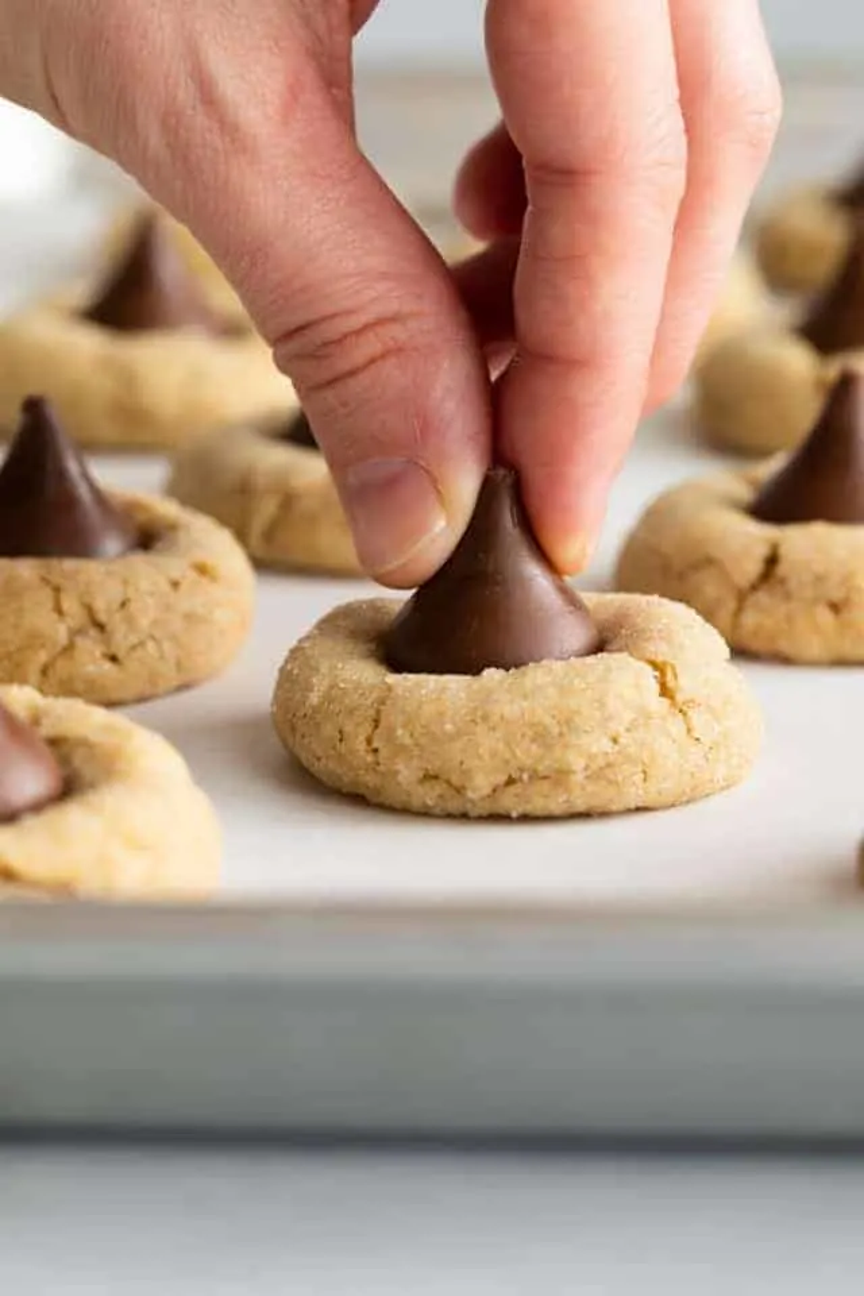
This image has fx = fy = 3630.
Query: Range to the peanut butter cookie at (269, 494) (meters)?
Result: 0.444m from the camera.
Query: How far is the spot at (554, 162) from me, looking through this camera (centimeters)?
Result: It's about 32.7cm away.
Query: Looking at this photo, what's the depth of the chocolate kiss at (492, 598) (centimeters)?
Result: Estimated at 35.4cm.
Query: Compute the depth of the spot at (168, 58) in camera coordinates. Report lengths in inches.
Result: It's about 13.0in away.
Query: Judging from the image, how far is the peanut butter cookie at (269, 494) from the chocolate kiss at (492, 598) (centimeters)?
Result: Just about 9.5cm.
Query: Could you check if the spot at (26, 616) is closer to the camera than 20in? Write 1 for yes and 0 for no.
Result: 1
